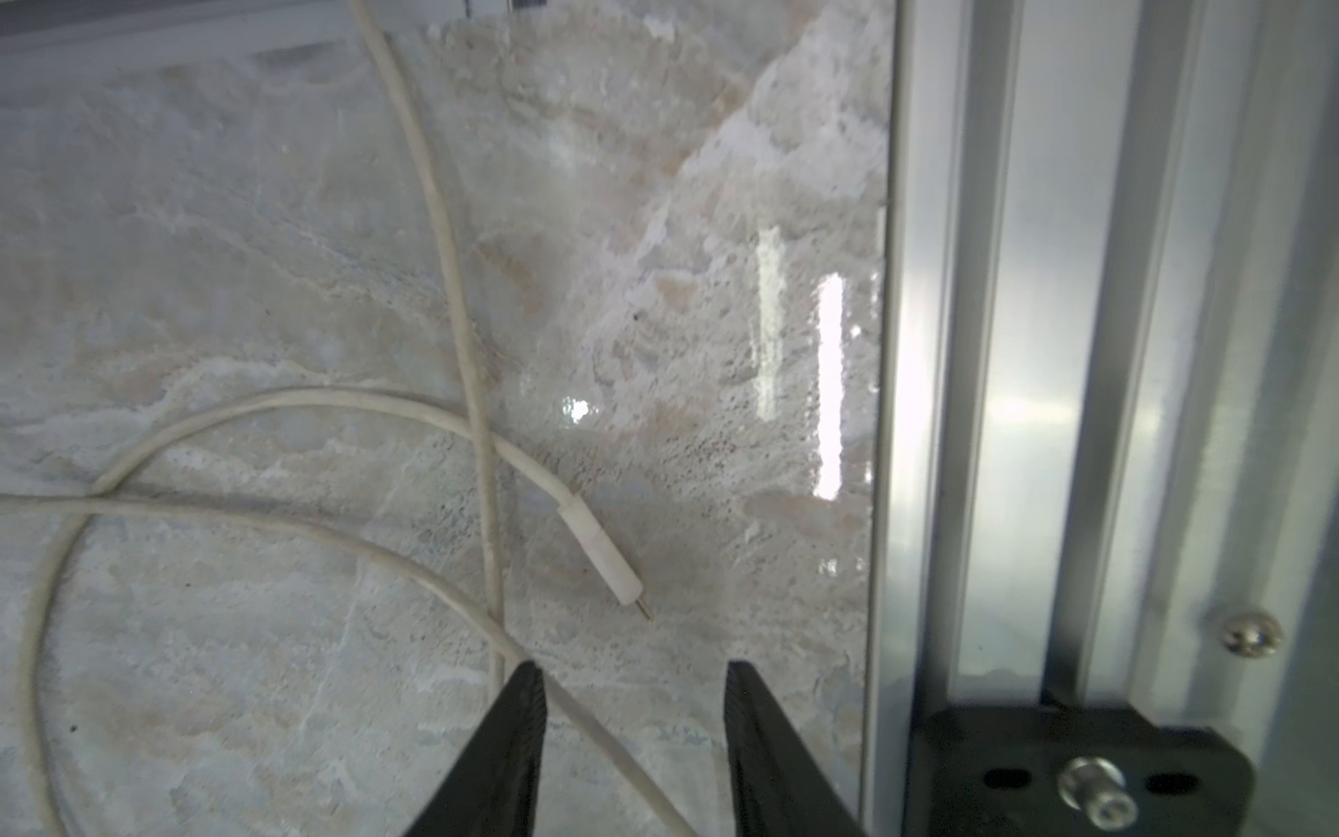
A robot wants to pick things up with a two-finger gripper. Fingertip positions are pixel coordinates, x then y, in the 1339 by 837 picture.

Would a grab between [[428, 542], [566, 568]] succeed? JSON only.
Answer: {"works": true}

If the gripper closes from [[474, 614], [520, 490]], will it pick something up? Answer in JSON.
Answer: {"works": false, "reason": "slips"}

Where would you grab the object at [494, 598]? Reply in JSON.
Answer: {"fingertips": [[446, 546], [554, 550]]}

